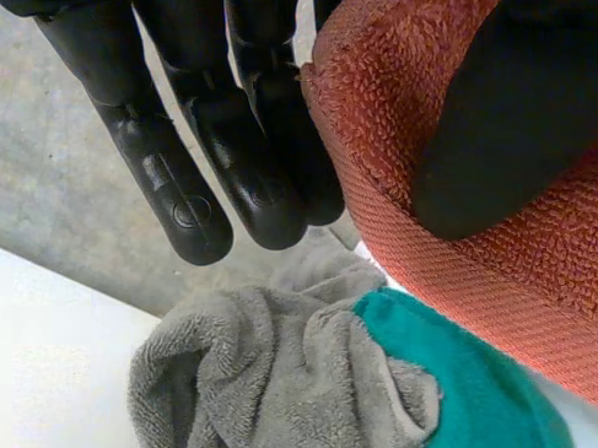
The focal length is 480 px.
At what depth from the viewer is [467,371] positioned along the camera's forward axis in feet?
0.725

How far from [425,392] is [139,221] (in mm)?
415

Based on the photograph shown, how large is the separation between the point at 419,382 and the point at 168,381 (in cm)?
17.7

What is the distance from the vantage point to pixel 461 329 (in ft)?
0.830

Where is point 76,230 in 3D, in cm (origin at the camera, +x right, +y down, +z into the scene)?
(-25.0, 0.8, 55.8)

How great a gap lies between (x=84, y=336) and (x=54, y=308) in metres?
0.048

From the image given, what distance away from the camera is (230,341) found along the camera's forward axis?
31.6 centimetres

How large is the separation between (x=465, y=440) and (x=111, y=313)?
0.433 meters

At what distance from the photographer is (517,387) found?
0.192 meters

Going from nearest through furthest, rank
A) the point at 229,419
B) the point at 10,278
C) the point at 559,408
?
the point at 559,408
the point at 229,419
the point at 10,278

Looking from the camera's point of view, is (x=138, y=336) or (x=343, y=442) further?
(x=138, y=336)

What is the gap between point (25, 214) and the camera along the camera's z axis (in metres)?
0.551

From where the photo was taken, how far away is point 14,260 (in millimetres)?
535

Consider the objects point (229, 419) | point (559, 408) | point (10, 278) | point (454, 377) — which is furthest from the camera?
point (10, 278)

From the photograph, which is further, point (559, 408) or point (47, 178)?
point (47, 178)

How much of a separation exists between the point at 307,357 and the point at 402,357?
0.222 ft

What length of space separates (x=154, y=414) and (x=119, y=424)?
9.9 cm

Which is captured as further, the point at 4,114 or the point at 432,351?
the point at 4,114

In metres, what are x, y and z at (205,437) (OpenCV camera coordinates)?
(-0.062, 0.142, 0.315)

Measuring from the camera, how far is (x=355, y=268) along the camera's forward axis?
466 millimetres

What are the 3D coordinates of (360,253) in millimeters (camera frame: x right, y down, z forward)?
(72, 35, 555)

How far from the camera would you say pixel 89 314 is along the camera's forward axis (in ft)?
1.679

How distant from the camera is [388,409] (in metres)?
0.237
